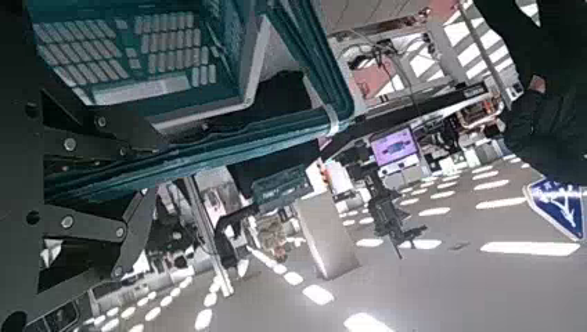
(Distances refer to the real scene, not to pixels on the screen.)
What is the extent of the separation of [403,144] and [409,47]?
84.2 centimetres

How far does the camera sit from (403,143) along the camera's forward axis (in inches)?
85.33

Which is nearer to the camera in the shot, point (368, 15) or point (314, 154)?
point (368, 15)

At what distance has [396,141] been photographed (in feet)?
7.05

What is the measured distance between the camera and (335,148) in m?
2.16

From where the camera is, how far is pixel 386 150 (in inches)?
84.23

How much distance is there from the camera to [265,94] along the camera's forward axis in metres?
2.31

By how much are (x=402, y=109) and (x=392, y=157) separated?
0.34 metres

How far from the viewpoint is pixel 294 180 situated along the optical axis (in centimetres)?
247.9

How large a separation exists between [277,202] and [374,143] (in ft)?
2.94

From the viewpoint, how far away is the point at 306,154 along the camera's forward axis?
8.422ft

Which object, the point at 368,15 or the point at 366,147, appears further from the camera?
the point at 366,147

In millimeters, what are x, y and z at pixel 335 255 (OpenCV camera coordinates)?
(850, 1806, 6328)

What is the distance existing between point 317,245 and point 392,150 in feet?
14.91

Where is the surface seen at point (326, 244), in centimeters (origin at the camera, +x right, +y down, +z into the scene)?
(65.0, 158.3, 637.7)

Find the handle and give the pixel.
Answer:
(166, 157)

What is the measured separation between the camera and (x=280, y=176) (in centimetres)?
244.7
